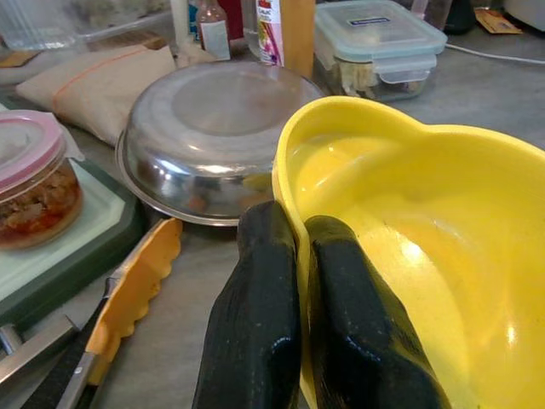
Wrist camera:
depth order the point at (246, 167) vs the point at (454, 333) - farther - the point at (246, 167)
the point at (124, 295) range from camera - 7.2 inches
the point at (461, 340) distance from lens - 5.2 inches
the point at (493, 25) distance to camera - 18.6 inches
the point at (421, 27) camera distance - 13.2 inches
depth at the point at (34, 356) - 6.8 inches
